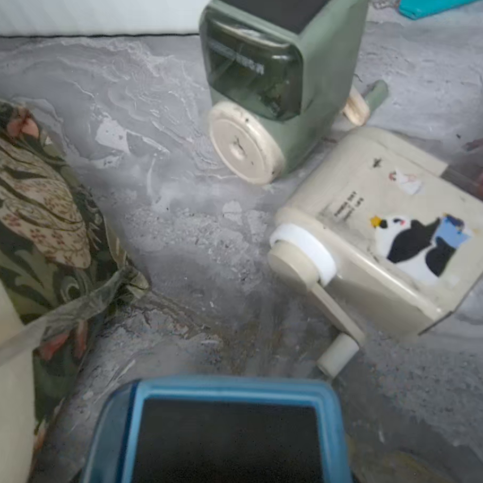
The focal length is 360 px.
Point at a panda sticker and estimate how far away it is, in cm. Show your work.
Pixel: (419, 247)
Edges: (376, 249), (456, 249)
Span in the image = 456 − 376 = 80 px
Real span ≈ 3.1 cm
Distance = focal length × real span / span in the image = 360 × 3.1 / 80 = 13.9 cm
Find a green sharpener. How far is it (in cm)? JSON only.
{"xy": [281, 25], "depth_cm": 14.4}
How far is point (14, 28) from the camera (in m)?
0.306
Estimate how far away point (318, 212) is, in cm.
15.9
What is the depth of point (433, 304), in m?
0.139
